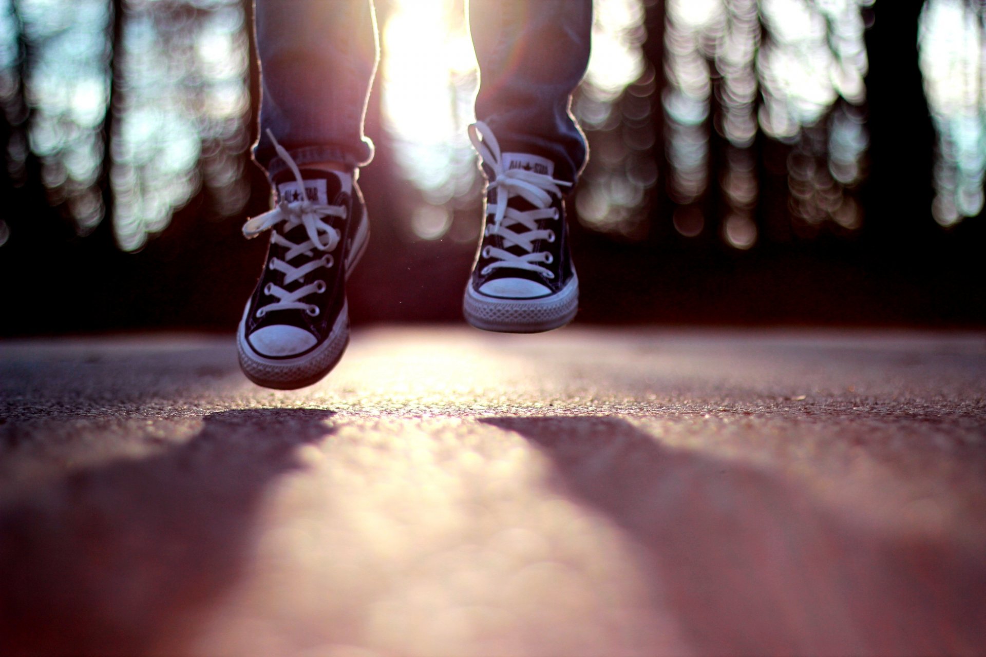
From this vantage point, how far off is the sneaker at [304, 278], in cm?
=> Around 80.2 cm.
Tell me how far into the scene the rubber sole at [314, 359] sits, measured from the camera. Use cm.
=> About 76.4 cm from the camera.
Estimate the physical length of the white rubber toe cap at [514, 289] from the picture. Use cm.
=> Roughly 6.3 cm at its longest.
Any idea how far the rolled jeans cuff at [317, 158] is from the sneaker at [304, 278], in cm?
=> About 12.4 cm, straight-line.
